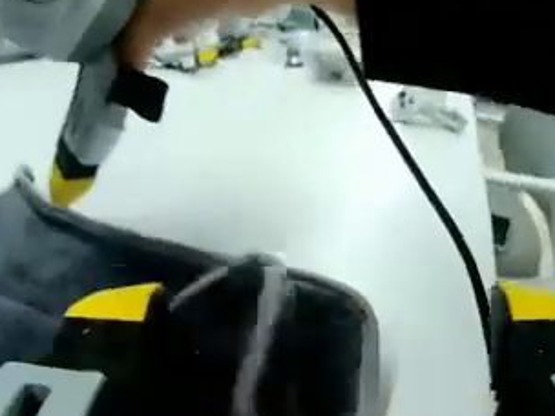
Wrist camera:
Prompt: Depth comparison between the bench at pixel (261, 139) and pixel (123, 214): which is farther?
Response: bench at pixel (261, 139)

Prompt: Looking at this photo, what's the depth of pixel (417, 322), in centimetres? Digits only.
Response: 20.1

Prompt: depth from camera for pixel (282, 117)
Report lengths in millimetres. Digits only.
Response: 559

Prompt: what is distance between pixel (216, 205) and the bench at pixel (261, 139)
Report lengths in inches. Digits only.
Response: 7.0

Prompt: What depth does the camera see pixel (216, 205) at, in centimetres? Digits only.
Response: 31.2

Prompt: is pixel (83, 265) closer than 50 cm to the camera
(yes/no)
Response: yes

